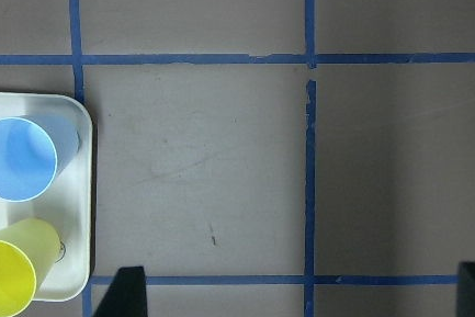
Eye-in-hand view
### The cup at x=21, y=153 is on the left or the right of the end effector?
left

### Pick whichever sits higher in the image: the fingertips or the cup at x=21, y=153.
the cup at x=21, y=153

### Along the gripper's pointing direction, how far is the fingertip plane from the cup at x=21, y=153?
33.8 centimeters

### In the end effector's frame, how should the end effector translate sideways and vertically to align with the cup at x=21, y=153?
25.1 centimeters left / 4.2 centimeters down

